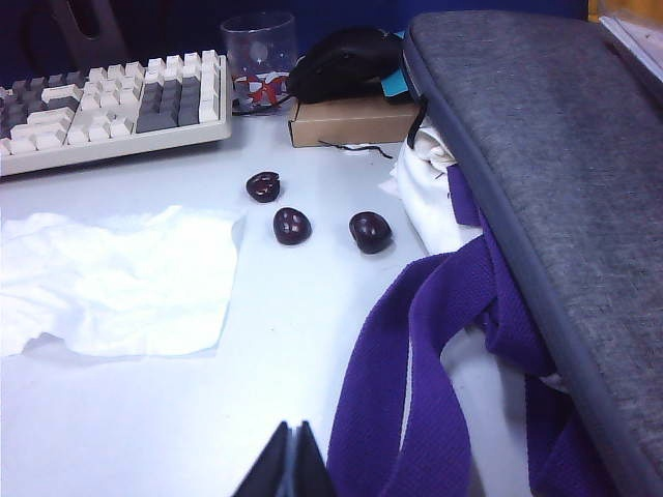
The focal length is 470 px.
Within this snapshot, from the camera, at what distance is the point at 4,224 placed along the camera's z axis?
405mm

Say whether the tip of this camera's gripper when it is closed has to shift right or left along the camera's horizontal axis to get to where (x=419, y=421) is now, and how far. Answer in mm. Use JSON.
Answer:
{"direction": "right", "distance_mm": 41}

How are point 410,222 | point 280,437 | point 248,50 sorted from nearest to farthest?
point 280,437
point 410,222
point 248,50

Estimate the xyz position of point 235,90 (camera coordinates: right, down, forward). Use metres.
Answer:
(-0.116, -0.178, 0.537)

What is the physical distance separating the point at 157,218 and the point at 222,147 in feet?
0.417

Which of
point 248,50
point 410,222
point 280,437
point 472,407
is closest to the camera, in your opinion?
point 280,437

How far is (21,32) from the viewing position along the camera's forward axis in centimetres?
56.5

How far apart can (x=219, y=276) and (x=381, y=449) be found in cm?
16.6

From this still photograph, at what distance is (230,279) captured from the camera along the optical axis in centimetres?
32.0

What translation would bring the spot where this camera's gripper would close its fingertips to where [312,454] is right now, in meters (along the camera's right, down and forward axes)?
(0.004, 0.000, -0.011)

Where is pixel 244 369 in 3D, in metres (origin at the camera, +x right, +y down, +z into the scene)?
(-0.051, 0.068, 0.261)

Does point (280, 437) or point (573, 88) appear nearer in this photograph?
point (280, 437)

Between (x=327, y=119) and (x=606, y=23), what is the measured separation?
234 mm

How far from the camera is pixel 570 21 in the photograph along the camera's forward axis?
35.1cm

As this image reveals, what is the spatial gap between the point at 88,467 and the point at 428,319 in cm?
17.7

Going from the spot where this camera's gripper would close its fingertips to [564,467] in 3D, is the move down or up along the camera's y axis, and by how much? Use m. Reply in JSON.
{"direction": "down", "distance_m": 0.053}

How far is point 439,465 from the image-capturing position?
180 millimetres

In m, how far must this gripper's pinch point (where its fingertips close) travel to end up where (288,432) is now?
0.006

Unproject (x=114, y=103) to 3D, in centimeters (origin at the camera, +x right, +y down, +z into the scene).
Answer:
(-23.2, -15.0, 49.2)

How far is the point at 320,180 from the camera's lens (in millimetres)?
411

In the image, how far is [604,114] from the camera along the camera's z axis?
264mm

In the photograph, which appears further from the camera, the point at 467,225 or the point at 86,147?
the point at 86,147

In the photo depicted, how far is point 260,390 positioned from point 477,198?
156mm

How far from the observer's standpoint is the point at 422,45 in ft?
1.110

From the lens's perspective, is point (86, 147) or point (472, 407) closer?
point (472, 407)

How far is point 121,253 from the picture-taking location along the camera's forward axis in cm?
35.1

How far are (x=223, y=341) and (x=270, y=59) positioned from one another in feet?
1.145
